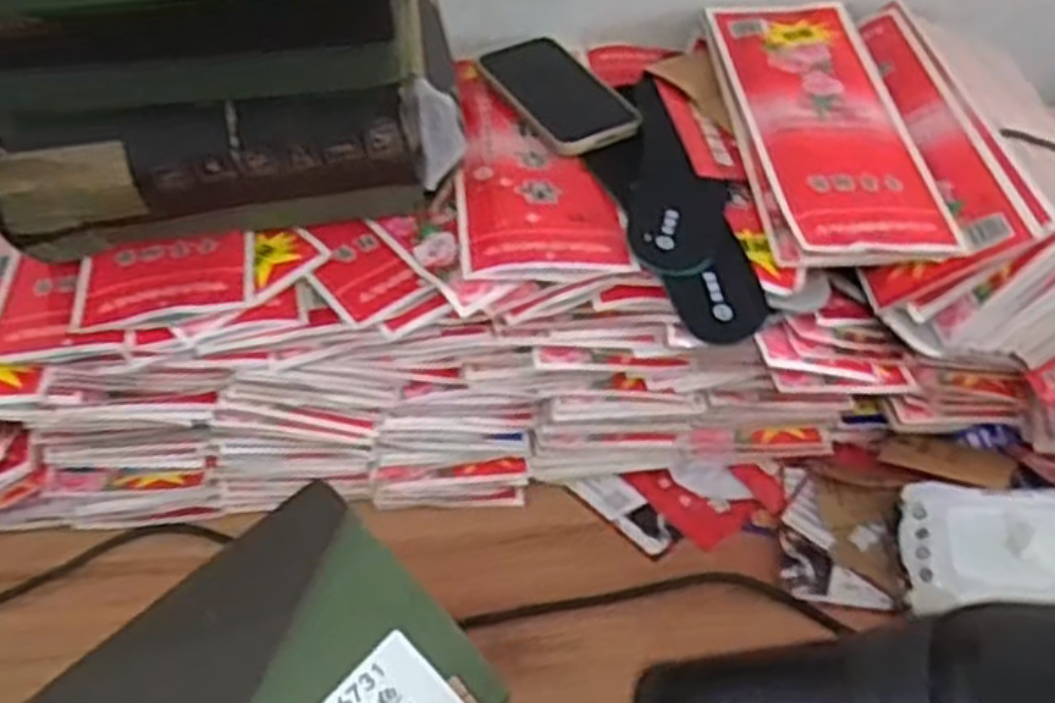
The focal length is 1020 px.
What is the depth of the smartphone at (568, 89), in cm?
82.0
